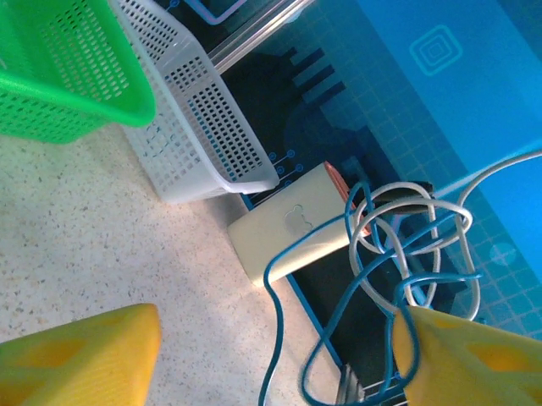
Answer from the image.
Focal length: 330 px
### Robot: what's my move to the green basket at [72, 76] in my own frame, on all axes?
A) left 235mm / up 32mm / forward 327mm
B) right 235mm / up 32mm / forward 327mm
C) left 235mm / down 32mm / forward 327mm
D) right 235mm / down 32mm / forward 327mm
A

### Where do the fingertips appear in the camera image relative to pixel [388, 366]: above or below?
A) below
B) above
B

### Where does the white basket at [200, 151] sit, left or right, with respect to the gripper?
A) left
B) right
A

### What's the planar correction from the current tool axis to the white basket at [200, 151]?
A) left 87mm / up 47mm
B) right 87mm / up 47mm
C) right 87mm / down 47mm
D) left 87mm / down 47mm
D

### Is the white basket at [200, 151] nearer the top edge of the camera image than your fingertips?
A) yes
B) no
A

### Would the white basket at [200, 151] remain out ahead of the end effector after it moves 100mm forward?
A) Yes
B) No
A

